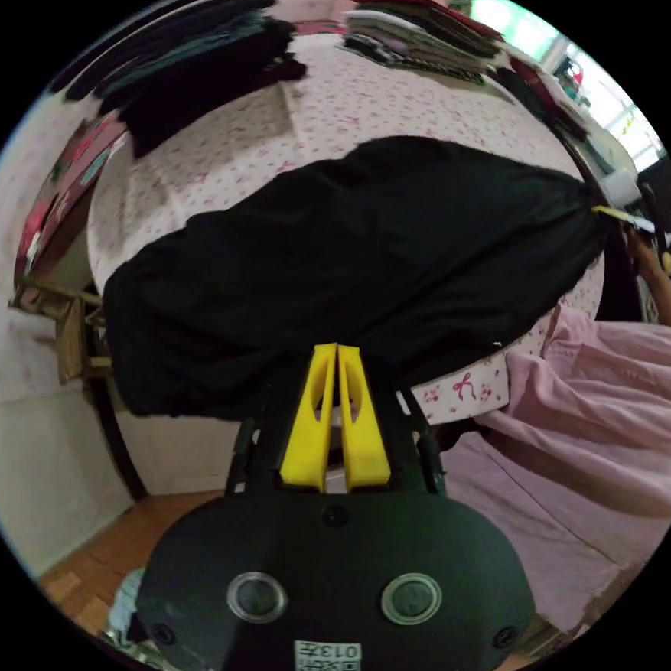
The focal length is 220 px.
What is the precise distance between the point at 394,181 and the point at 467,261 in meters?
0.145

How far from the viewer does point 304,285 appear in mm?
236

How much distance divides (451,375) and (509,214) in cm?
28.2

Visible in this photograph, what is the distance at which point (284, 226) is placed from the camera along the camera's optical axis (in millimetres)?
234

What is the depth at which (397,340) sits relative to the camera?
234 mm

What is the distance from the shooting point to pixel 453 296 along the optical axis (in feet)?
0.774

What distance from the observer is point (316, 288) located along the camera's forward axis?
235 mm

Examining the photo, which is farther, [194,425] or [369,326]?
[194,425]

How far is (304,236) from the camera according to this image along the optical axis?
0.238 m

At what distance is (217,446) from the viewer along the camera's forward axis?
3.096 ft

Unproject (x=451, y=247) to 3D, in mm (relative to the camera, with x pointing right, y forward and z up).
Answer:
(147, 242, 114)

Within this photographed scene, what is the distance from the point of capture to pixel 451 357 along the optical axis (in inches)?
9.35

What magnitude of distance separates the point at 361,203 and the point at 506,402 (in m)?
0.337

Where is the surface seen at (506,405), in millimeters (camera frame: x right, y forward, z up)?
(249, 245, -97)

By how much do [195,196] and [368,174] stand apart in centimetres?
26.6

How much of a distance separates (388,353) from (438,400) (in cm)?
9.0

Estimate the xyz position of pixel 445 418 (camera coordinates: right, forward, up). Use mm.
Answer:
(139, 237, -101)

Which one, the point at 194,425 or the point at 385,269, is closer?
the point at 385,269

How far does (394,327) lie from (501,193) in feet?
1.031

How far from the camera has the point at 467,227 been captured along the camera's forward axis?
246mm
